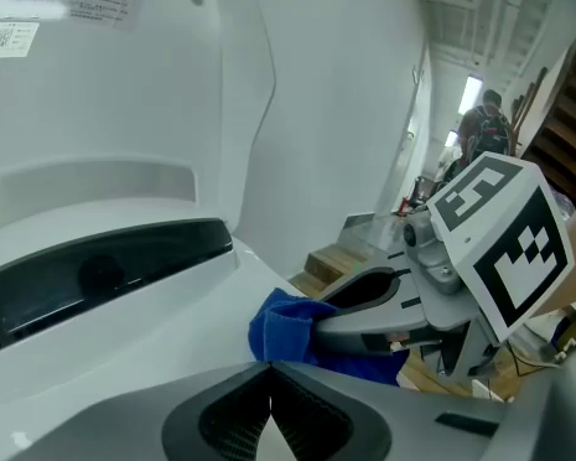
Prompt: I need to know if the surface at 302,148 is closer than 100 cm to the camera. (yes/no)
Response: yes

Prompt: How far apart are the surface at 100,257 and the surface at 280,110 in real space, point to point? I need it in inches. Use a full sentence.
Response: Measured point to point, the surface at 100,257 and the surface at 280,110 are 20.4 in apart.

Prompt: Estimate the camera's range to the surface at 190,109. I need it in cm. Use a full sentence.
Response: From the viewpoint of this photo, the surface at 190,109 is 20.3 cm away.

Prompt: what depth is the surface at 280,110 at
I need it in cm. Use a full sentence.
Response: The estimated depth of the surface at 280,110 from the camera is 47.4 cm.

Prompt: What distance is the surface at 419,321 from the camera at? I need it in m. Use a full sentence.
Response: The depth of the surface at 419,321 is 0.088 m.

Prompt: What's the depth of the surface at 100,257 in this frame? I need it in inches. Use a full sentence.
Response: The estimated depth of the surface at 100,257 from the camera is 3.8 in.

